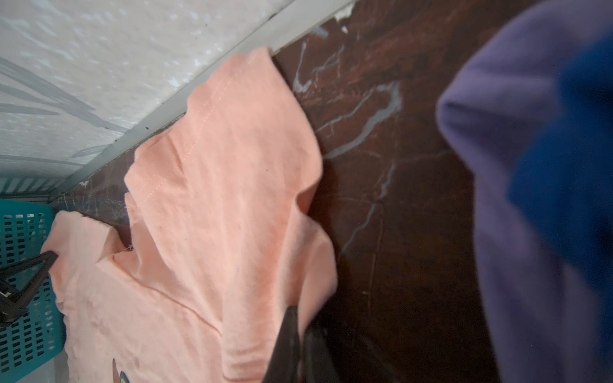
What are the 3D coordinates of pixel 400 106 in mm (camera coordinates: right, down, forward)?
(36, -29, 76)

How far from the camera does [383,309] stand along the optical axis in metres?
0.082

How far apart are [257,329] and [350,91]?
0.367 feet

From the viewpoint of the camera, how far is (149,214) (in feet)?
0.504

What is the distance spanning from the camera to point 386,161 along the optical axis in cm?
7.9

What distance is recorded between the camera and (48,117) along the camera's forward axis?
0.720 feet

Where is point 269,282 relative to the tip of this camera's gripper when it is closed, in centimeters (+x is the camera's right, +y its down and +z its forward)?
(-1.3, -1.0, 1.0)

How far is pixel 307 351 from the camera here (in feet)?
0.224

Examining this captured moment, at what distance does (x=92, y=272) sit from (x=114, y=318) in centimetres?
9.2

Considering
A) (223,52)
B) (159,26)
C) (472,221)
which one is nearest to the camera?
(472,221)

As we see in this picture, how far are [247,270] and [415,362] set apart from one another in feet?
0.250

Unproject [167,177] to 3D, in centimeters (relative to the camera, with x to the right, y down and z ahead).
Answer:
(-8.9, -1.0, 14.6)

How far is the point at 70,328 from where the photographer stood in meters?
0.382

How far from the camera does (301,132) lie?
0.321 feet

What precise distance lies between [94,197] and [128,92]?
0.178 m

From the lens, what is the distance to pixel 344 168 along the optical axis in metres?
0.089

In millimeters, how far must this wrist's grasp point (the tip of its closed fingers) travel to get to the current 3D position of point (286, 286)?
12

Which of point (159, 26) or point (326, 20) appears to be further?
point (159, 26)

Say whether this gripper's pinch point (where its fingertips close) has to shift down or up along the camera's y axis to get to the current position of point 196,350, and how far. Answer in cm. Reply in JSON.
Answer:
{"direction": "down", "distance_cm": 5.1}

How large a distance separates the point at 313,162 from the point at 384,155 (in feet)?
0.097

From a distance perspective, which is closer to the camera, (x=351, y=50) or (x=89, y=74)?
(x=351, y=50)

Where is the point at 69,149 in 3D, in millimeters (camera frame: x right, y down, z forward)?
(-326, -59, 306)

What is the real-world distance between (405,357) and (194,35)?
0.649 ft

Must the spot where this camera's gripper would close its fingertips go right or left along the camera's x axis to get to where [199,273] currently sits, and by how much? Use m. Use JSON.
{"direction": "left", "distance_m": 0.063}

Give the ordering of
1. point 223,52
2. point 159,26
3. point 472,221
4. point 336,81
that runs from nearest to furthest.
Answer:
point 472,221 < point 336,81 < point 159,26 < point 223,52

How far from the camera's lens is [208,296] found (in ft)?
0.439
